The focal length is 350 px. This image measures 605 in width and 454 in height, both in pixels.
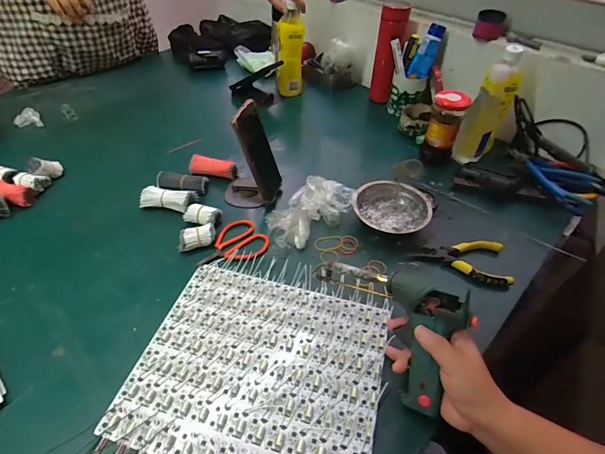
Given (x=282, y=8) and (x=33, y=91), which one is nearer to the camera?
(x=282, y=8)

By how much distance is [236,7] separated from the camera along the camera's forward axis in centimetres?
110.9

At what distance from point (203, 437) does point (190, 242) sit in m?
0.27

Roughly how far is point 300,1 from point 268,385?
75.3 centimetres

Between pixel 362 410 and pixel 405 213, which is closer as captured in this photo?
pixel 362 410

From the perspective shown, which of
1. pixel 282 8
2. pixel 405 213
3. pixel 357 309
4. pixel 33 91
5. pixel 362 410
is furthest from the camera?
pixel 33 91

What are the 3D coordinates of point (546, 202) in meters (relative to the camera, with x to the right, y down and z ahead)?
(0.393, -0.039, 0.565)

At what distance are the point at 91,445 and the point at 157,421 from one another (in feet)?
0.21

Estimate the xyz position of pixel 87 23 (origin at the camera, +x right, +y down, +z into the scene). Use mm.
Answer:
(-517, -490, 847)

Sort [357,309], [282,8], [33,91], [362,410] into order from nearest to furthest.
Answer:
[362,410], [357,309], [282,8], [33,91]

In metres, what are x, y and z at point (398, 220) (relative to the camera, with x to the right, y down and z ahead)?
(0.158, -0.011, 0.579)

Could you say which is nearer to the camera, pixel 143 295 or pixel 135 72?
pixel 143 295

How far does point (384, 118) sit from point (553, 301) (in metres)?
0.54

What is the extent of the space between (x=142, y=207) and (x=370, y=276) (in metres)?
0.41

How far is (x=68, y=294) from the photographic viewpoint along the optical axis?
19.28 inches

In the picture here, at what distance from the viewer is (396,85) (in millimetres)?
778

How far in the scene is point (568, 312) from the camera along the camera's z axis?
2.344ft

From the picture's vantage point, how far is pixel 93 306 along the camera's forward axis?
476 millimetres

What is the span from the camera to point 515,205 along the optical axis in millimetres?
591

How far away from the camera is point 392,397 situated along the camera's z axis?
40.2cm

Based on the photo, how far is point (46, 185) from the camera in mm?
644

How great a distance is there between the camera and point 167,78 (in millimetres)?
981

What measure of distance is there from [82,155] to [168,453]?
23.56 inches
